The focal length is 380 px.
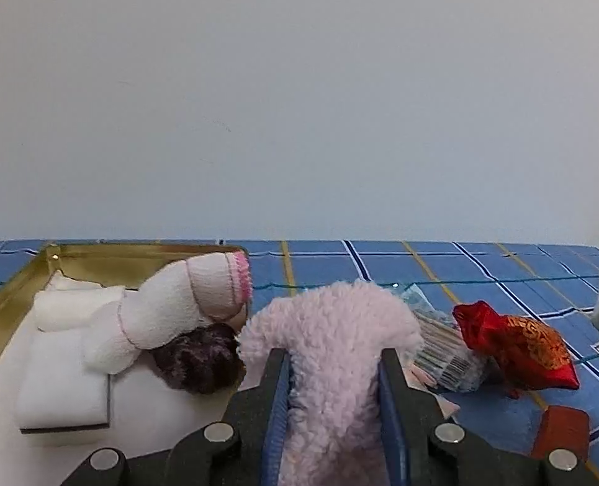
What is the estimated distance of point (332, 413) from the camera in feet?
0.32

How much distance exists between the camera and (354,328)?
118 mm

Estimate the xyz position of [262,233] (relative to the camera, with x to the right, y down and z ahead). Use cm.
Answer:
(-4.7, -1.2, 47.8)

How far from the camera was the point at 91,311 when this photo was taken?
252mm

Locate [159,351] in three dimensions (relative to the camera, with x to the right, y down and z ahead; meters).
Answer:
(-0.083, 0.063, 0.209)

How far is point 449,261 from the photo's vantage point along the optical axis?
0.44 meters

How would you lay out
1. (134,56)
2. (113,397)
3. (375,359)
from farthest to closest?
(134,56) → (113,397) → (375,359)

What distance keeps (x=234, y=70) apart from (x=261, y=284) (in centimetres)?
24.0

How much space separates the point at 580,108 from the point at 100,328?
64.6 cm

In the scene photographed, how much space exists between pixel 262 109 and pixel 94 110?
0.678ft

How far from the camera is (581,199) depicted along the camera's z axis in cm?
50.6

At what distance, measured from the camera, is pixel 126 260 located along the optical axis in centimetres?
31.9

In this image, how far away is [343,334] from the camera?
11.6 cm

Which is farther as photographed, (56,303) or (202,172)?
(202,172)

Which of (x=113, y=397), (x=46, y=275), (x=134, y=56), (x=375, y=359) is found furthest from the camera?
(x=134, y=56)

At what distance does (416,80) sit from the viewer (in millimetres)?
419

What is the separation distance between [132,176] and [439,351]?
15.25 inches

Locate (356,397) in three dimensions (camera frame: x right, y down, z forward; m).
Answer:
(0.016, 0.044, 0.101)

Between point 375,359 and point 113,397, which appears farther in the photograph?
point 113,397

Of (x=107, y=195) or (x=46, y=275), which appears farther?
(x=107, y=195)

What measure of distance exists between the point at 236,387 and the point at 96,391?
85 millimetres

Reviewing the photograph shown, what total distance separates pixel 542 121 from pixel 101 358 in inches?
22.81

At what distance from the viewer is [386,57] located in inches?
15.96
